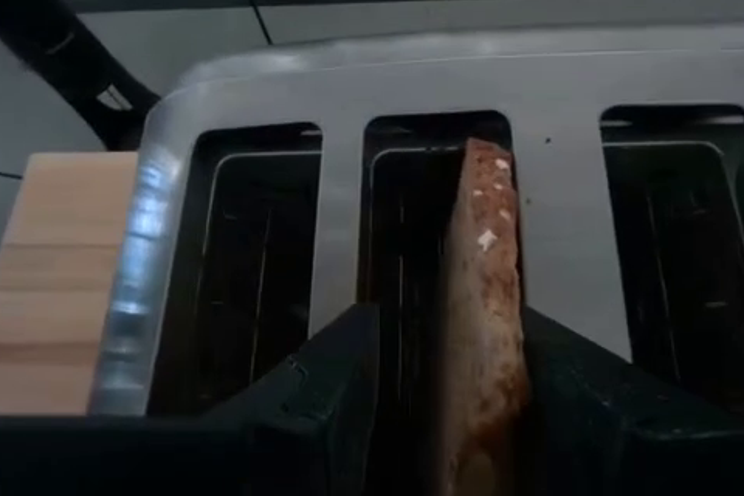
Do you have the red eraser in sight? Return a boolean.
false

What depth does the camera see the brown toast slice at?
about 94 mm

